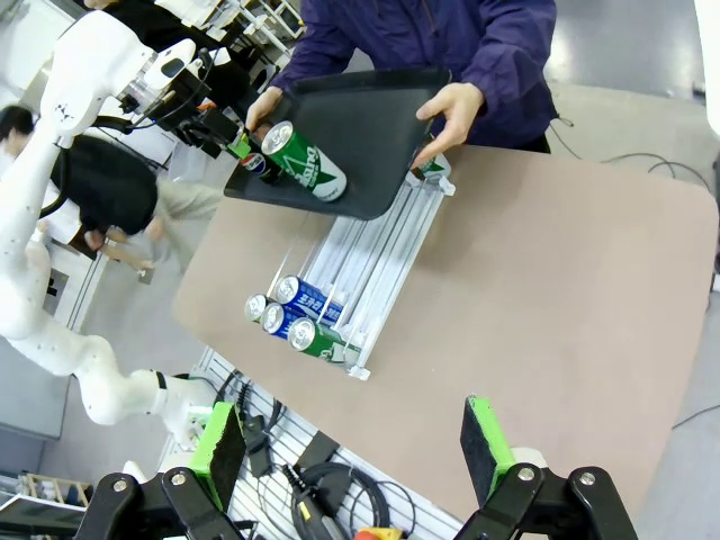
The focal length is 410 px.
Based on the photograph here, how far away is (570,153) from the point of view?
1.548m

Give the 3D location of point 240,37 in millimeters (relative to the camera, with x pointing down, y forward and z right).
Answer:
(-1822, 2632, -911)

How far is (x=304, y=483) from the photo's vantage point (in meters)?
0.814

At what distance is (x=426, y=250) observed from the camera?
709 millimetres

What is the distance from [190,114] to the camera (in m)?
0.526

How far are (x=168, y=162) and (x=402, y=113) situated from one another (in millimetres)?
3566

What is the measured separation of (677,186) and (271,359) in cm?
81.2

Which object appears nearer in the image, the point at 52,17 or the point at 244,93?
the point at 244,93

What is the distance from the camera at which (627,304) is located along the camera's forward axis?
49.5 cm

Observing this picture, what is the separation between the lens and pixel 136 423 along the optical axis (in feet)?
8.713

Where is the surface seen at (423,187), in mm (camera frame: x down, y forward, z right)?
(-173, 752, 117)

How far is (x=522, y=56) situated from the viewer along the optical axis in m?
0.533

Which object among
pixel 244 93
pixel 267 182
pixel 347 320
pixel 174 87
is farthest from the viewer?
pixel 244 93

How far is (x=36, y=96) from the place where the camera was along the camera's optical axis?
2.742 m

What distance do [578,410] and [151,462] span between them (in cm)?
281.7

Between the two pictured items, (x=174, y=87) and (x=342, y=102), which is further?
(x=342, y=102)

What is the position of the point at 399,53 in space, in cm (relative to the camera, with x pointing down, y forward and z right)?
(-43.8, 71.1, 7.5)

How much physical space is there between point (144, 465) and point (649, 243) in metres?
3.080

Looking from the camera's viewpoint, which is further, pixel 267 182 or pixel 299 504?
pixel 299 504

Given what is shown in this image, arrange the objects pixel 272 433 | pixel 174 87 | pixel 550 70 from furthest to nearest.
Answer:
pixel 550 70 > pixel 272 433 > pixel 174 87

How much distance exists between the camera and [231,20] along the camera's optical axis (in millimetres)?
2475

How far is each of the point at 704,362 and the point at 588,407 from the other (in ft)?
3.291

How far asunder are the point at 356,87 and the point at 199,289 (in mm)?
678
